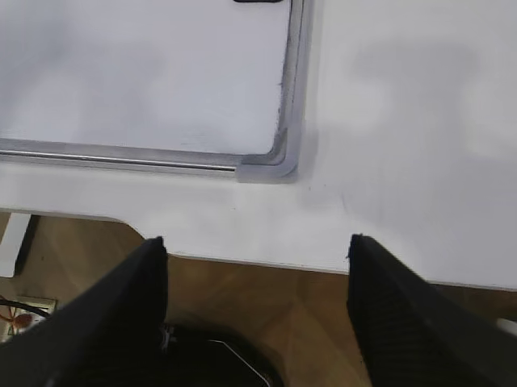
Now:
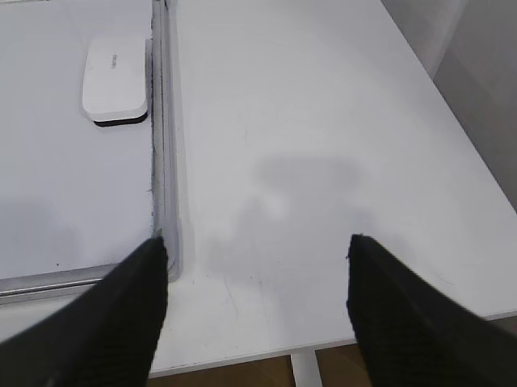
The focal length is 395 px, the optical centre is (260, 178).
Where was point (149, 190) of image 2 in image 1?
[279, 84]
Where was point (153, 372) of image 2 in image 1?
[261, 261]
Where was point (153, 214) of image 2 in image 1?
[279, 110]
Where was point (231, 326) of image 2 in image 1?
[341, 239]
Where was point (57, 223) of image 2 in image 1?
[188, 103]
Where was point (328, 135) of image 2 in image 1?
[498, 47]
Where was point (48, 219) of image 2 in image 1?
[180, 97]
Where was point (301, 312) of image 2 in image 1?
[417, 245]
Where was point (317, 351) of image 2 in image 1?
hidden
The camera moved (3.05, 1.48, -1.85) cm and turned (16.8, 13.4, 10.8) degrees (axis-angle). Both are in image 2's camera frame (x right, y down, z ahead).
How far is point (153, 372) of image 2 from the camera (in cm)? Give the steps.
Same point in image 1: (261, 261)
Lens distortion: small
Without the rotation = (261, 261) rotated by (-16.8, -13.4, -10.8) degrees = (192, 405)
Disparity in x = 192 - 153 = 39 px
Pixels from centre = 192 - 260 = -68 px
Depth = (focal length · move right - pixels from centre · move ahead) / disparity = (395 · 3.05 - (-68) · (-1.85)) / 39 = (1204.75 - 125.8) / 39 = 1078.95 / 39 = 27.7 cm
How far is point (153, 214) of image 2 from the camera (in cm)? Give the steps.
Same point in image 1: (279, 110)
Lens distortion: small
Without the rotation = (279, 110) rotated by (-16.8, -13.4, -10.8) degrees = (184, 233)
Disparity in x = 184 - 153 = 31 px
Pixels from centre = 184 - 260 = -76 px
Depth = (focal length · move right - pixels from centre · move ahead) / disparity = (395 · 3.05 - (-76) · (-1.85)) / 31 = (1204.75 - 140.6) / 31 = 1064.15 / 31 = 34.3 cm
